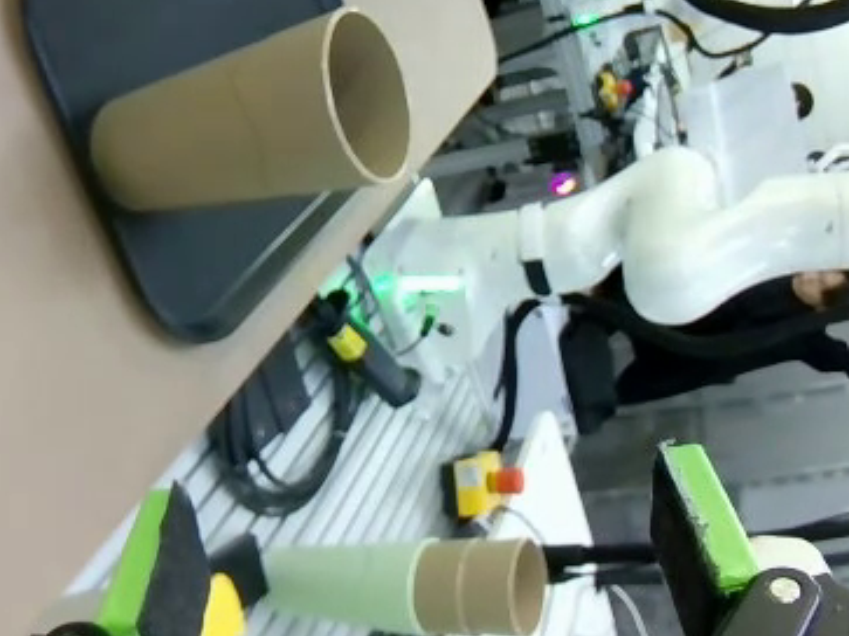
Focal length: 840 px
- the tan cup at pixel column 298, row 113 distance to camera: 14.1 inches
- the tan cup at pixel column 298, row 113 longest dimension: 6.5 inches
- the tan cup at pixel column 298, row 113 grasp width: 2.8 inches
